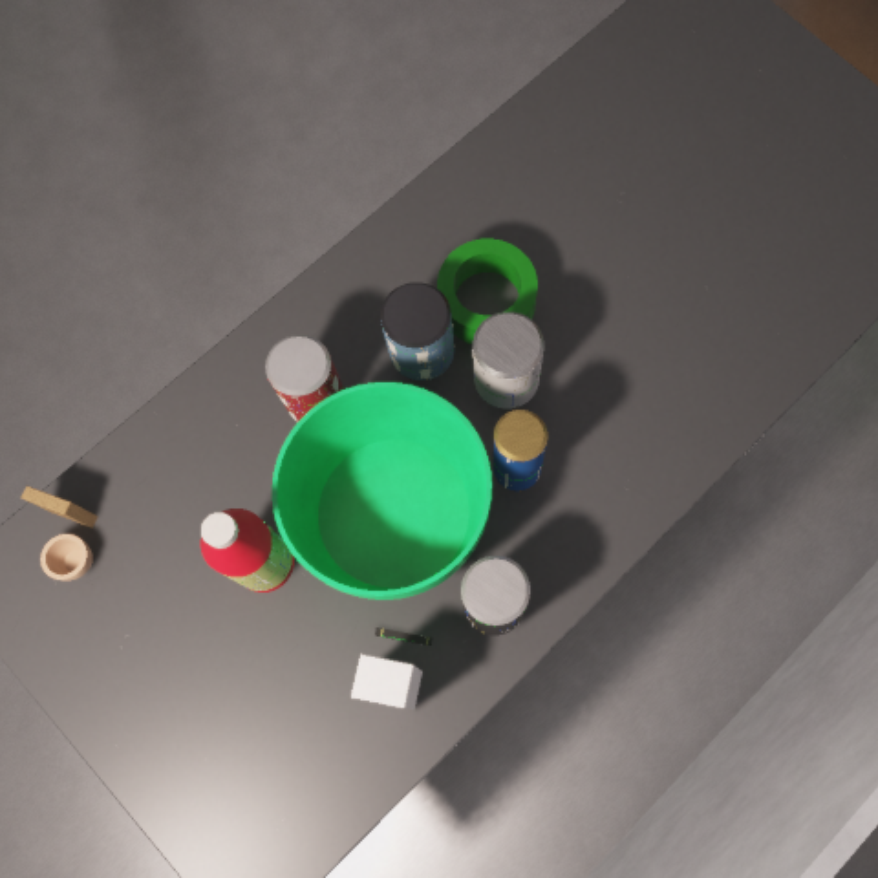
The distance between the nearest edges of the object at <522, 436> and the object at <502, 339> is 1.7 inches.
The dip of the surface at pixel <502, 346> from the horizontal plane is 0°.
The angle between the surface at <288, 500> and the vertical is 5°.
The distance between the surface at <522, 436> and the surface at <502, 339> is 4.5 inches.
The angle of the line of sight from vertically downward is 16°.
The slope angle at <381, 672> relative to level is 0°.
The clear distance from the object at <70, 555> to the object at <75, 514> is 0.6 inches.
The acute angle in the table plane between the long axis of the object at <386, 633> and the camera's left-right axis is 11°.
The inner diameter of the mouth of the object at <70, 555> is 1.5 inches.
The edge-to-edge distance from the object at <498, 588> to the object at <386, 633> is 1.6 inches.
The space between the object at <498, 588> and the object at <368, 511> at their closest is 0.4 inches.
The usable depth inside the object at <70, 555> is 1.2 inches.
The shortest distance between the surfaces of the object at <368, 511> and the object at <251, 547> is 0.4 inches.
